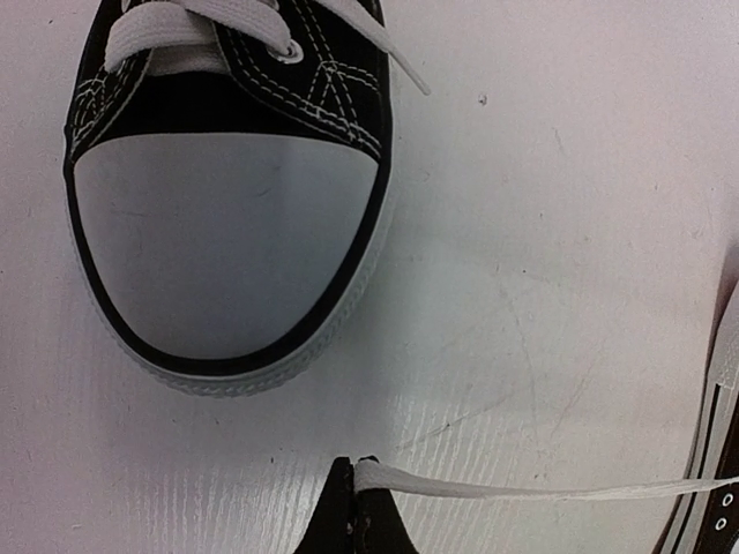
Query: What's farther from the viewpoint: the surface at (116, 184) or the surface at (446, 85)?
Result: The surface at (446, 85).
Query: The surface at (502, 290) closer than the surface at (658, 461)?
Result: Yep.
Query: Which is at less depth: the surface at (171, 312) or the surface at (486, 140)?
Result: The surface at (171, 312).
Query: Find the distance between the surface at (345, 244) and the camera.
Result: 8.6 centimeters.
